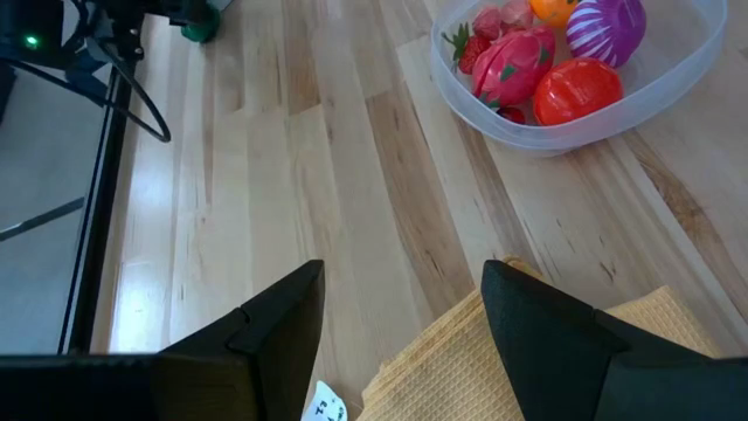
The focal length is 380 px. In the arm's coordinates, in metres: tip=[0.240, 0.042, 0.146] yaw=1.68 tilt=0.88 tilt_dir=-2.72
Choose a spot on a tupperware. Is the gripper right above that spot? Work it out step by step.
Tupperware: at (690, 70)
Spot straight below the gripper: (473, 341)
Offset right in the image: about 0.154 m
Offset up in the image: about 0.154 m
Image right, in the arm's axes = (cos(yaw), sin(yaw)) = (cos(1.68), sin(1.68)) = (-0.109, 0.994)
Image up, in the arm's axes = (-sin(yaw), cos(yaw)) = (-0.994, -0.109)
Move = offset right * image right + offset up * image up = 0.154 * (-0.109, 0.994) + 0.154 * (-0.994, -0.109) = (-0.170, 0.136) m
Target = tip + move = (0.240, 0.042) + (-0.170, 0.136) = (0.070, 0.178) m
Length of the move = sqrt((-0.170)^2 + 0.136^2) = 0.218 m
Lined up (within 0.02 m)? 0.218 >= 0.02, so no
